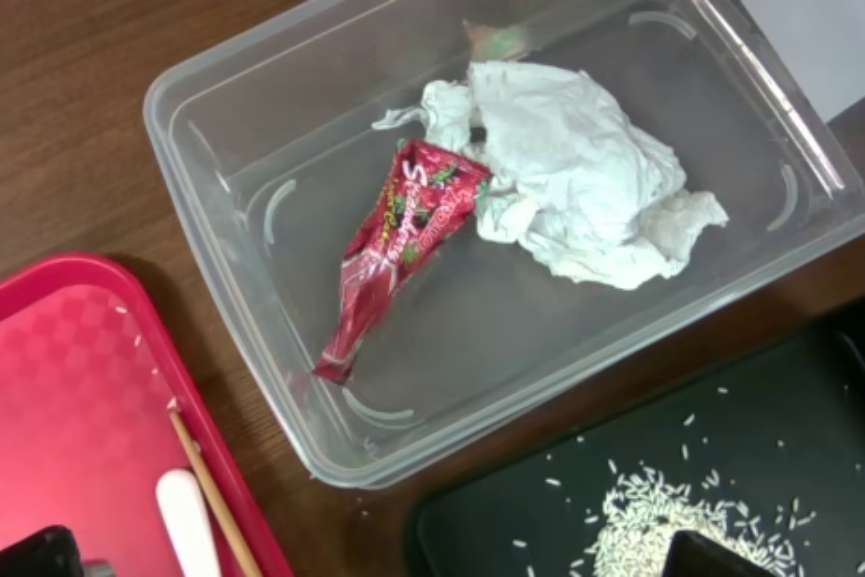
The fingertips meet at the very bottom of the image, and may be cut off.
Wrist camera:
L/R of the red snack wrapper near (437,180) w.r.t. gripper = right
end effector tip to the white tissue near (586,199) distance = 227 mm
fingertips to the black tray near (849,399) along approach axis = 199 mm
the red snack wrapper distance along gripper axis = 250 mm
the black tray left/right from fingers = 246 mm to the right
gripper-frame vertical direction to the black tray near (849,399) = down
